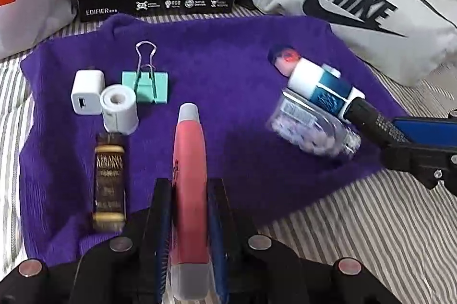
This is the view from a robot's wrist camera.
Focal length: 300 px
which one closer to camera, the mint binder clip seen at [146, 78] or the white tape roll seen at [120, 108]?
The white tape roll.

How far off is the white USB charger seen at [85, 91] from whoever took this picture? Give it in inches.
9.2 in.

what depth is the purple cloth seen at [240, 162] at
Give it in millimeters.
232 mm.

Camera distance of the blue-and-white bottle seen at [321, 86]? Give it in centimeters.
26.1 cm.

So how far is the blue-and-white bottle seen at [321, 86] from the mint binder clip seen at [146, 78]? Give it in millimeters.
165 mm.

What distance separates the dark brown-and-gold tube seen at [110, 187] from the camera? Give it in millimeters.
197 mm.

